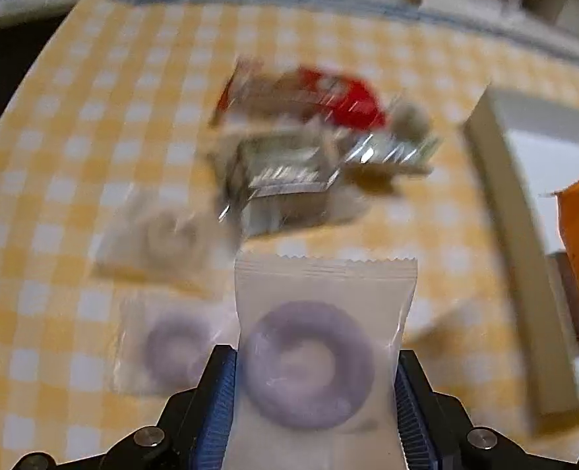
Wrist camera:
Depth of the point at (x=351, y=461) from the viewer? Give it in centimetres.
10.1 cm.
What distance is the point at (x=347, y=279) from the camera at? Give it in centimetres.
12.5 cm.
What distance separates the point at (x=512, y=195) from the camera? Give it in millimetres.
289 mm.
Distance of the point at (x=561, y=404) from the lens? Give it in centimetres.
21.2 cm.
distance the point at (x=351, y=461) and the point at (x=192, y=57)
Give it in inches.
14.7 in.
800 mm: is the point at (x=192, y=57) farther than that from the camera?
Nope.
